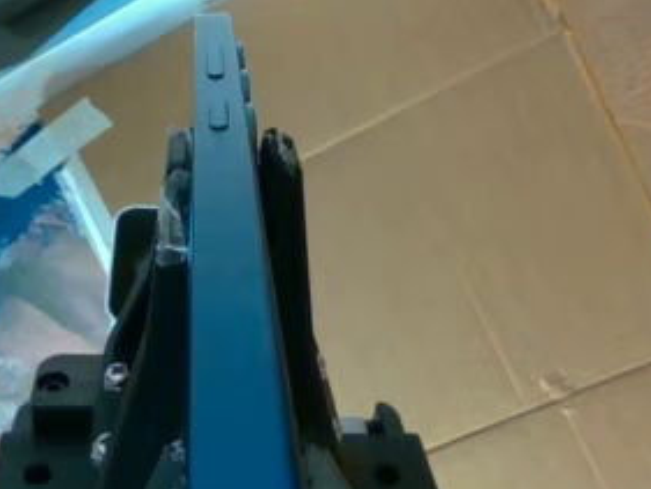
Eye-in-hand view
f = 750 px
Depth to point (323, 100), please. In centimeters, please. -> 91.2cm
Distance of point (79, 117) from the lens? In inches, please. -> 37.3in
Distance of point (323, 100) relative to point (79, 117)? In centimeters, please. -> 31.9cm
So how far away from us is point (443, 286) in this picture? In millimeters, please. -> 923mm
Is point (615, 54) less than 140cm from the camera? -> yes
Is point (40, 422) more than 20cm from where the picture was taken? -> no
